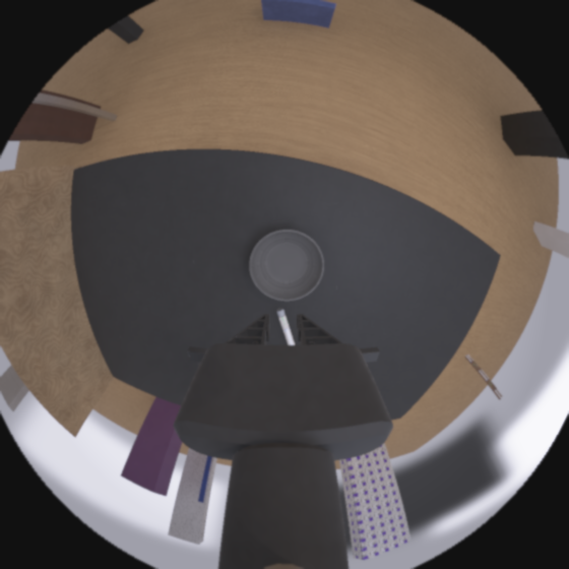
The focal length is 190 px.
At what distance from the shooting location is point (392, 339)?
0.419 m

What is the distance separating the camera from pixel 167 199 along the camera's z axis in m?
0.291

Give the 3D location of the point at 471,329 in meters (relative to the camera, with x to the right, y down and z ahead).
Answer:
(1.879, 0.453, 1.252)

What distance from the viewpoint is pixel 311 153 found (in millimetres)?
784

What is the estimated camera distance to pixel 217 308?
37.9cm

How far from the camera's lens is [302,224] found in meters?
0.316

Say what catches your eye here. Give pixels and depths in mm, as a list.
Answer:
- bowl (287, 265): 341 mm
- marker (286, 326): 380 mm

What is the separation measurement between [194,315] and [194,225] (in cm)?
19.3

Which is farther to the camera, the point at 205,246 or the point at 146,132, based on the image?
the point at 146,132

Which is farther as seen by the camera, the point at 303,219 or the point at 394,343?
the point at 394,343

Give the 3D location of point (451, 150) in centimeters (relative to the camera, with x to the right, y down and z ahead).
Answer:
(107.7, -86.1, 69.3)

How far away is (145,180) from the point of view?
0.892ft

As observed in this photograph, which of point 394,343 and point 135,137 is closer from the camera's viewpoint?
point 394,343

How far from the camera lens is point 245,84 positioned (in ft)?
1.997

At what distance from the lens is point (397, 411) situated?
1.909 feet

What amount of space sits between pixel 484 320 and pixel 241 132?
8.544ft

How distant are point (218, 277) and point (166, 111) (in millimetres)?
1150

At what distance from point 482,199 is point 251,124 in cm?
164.2
